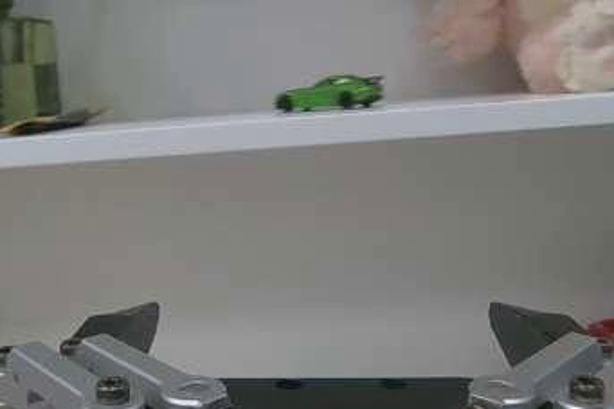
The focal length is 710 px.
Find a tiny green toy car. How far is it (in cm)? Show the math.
Position in the image: (341, 90)
Edge pixels: (277, 95), (381, 90)
Size in the image = sqrt((381 - 277)**2 + (95 - 90)**2) = 104 px
Actual size ~ 7.7 cm
Distance from the camera = focal length * actual size / size in the image = 710 * 7.7 / 104 = 52.6 cm
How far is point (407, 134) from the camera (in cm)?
44.3
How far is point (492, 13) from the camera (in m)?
0.584
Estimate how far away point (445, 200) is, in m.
0.687
